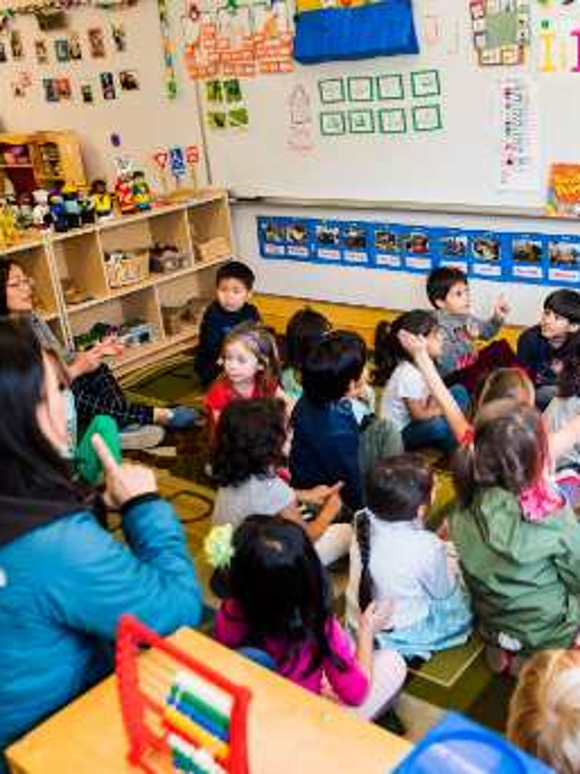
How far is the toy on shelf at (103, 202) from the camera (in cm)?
440.6
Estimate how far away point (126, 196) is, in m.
4.55
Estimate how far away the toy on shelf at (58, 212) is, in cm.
417.2
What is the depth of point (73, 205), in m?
4.22
